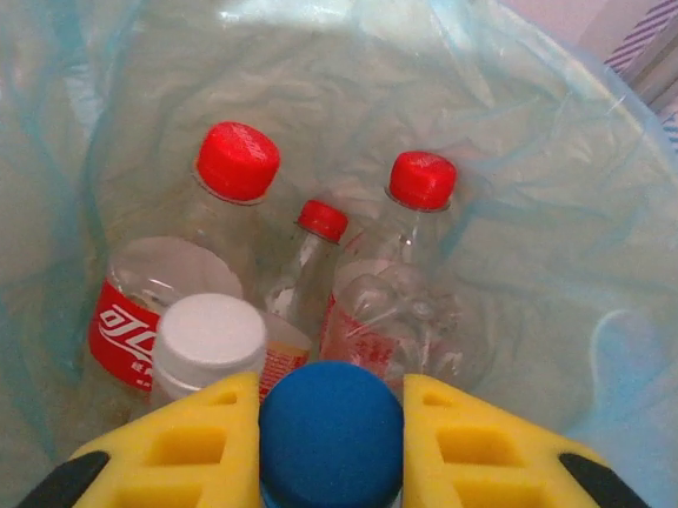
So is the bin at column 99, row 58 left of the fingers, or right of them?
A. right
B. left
B
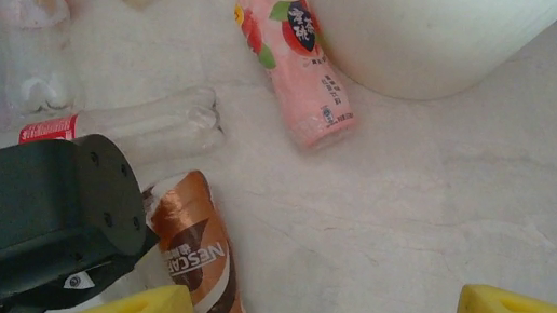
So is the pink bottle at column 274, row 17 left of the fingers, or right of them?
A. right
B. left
B
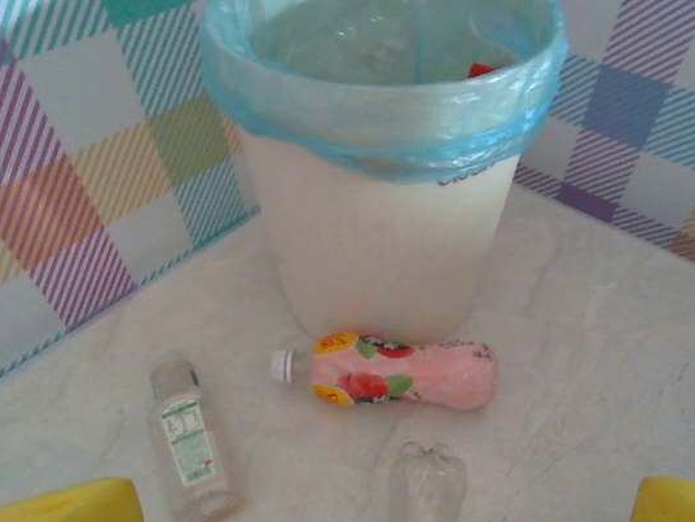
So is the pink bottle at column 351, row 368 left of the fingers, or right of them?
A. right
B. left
B
